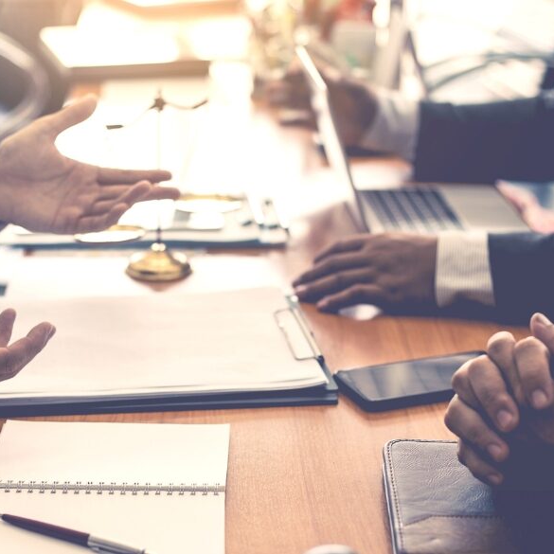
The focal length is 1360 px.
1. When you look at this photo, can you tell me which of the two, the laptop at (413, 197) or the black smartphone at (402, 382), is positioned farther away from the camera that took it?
The laptop
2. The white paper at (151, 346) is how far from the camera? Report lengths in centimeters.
120.1 centimeters
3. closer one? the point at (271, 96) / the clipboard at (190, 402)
The clipboard at (190, 402)
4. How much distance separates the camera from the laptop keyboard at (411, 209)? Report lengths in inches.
61.1 inches
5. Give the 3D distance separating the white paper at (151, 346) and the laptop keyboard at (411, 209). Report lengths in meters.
0.475 meters
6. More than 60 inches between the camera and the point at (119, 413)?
No
